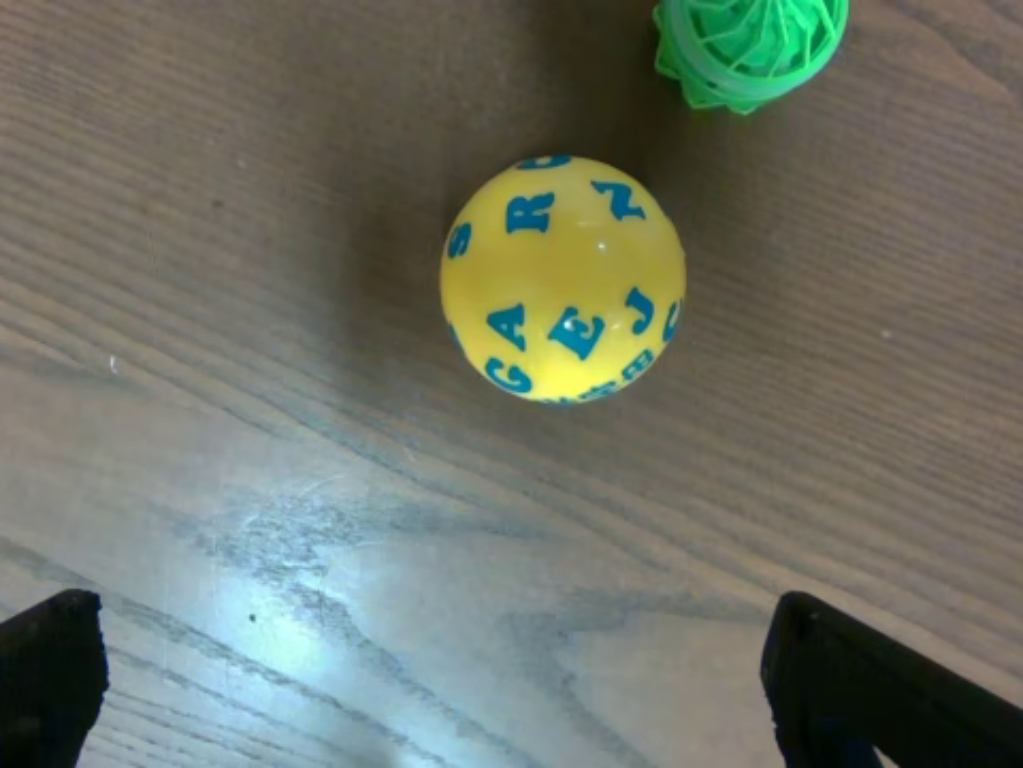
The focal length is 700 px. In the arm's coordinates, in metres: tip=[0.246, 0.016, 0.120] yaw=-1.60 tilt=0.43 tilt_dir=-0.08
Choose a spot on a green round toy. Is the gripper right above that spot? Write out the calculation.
Green round toy: pixel (744, 50)
Where the gripper would land: (413, 477)
Offset right in the picture ≈ 0.093 m
Offset up in the picture ≈ 0.128 m
Picture right, in the arm's axes = (cos(yaw), sin(yaw)) = (cos(-1.60), sin(-1.60)) = (-0.029, -1.000)
Picture up, in the arm's axes = (-sin(yaw), cos(yaw)) = (1.000, -0.029)
Move = offset right × picture right + offset up × picture up = 0.093 × (-0.029, -1.000) + 0.128 × (1.000, -0.029) = (0.125, -0.097) m
New position = tip + move = (0.246, 0.016) + (0.125, -0.097) = (0.371, -0.081) m
Distance to move = √(0.125² + (-0.097)²) = 0.158 m
Lined up (within 0.02 m)? 0.158 ≥ 0.02, so no
